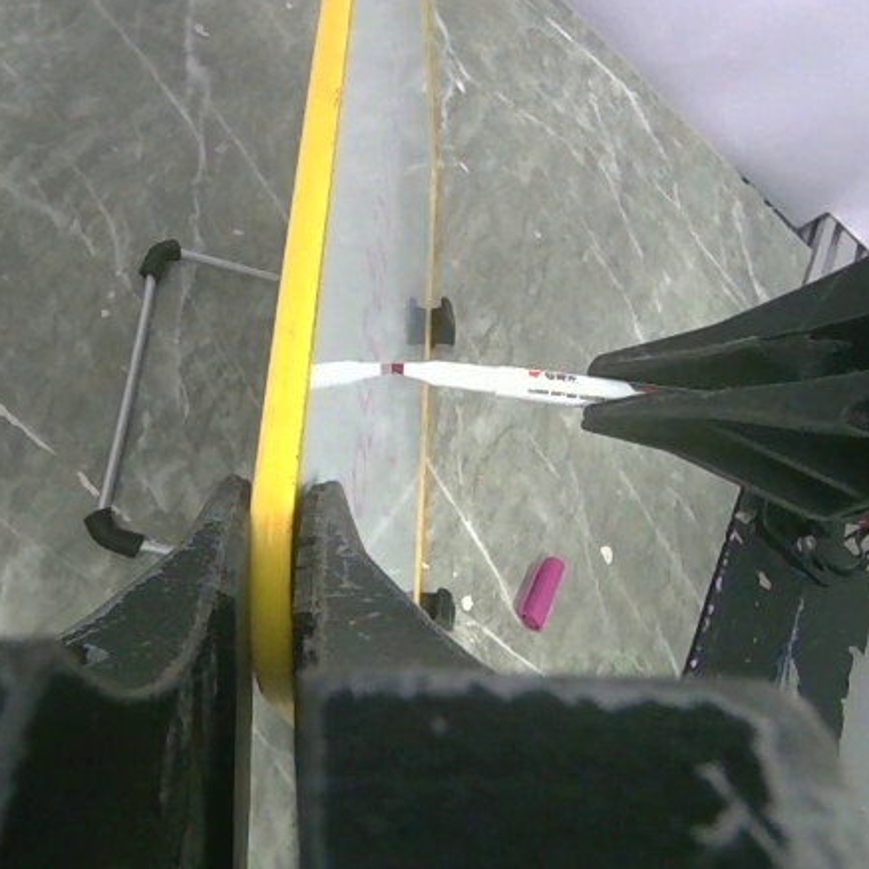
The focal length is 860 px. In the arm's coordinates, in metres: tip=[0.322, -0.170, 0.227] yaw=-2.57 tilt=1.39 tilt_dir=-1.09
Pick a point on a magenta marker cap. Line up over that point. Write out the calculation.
Magenta marker cap: at (543, 579)
Where the gripper would land: (286, 498)
Gap right in the image ≈ 0.245 m
Gap up in the image ≈ 0.072 m (measured parallel to the ground, though from here the point appears below the landing spot)
Image right, in the arm's axes = (cos(yaw), sin(yaw)) = (cos(-2.57), sin(-2.57)) = (-0.841, -0.541)
Image up, in the arm's axes = (-sin(yaw), cos(yaw)) = (0.541, -0.841)
Move = gap right × image right + gap up × image up = 0.245 × (-0.841, -0.541) + 0.072 × (0.541, -0.841) = (-0.167, -0.193) m
Goal = tip + move = (0.322, -0.170) + (-0.167, -0.193) = (0.155, -0.363) m
Distance to move = √((-0.167)² + (-0.193)²) = 0.255 m
Lined up before moving (within 0.02 m)? 0.255 ≥ 0.02, so no
